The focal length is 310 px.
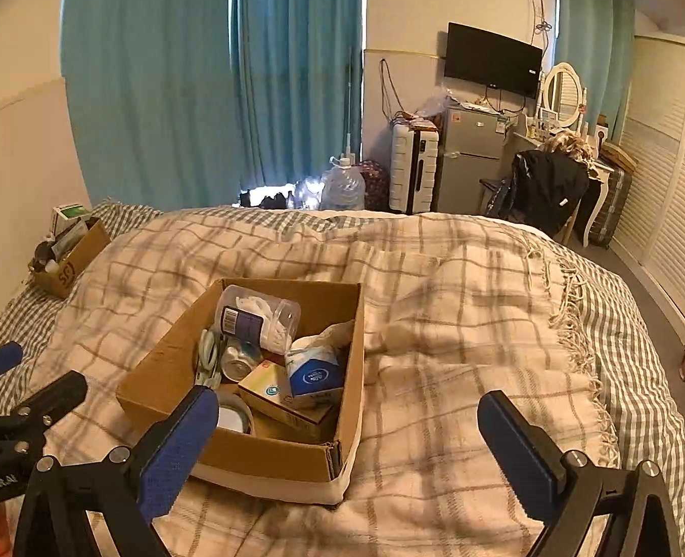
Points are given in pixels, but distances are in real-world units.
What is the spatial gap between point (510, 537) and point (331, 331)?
26.6cm

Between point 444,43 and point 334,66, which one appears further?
point 334,66

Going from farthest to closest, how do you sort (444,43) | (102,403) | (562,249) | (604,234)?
1. (604,234)
2. (444,43)
3. (562,249)
4. (102,403)

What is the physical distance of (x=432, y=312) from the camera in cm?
37.0

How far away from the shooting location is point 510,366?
0.894 feet

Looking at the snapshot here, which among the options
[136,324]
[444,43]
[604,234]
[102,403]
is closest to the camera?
[102,403]

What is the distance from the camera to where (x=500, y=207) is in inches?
49.52

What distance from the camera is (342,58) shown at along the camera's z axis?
6.116 feet

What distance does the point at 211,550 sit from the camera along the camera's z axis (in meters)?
0.18

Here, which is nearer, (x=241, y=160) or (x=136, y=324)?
(x=136, y=324)

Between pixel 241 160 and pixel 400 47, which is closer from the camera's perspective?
pixel 400 47

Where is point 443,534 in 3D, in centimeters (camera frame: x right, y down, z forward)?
(6.6, 16.7, 14.5)

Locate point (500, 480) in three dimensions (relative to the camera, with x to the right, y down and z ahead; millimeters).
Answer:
(117, 147, 172)

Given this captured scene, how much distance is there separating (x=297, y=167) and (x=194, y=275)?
84.78 inches

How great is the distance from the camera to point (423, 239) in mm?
459

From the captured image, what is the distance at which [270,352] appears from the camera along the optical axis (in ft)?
1.11

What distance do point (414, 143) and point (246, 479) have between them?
1.92 metres

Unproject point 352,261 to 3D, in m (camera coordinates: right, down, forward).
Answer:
(0.014, -0.024, 0.442)

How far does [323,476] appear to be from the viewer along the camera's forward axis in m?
0.17

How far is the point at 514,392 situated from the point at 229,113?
92.54 inches

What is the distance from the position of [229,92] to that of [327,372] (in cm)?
227.6

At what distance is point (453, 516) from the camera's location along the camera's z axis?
0.499ft

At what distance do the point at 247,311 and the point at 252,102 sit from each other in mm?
2296
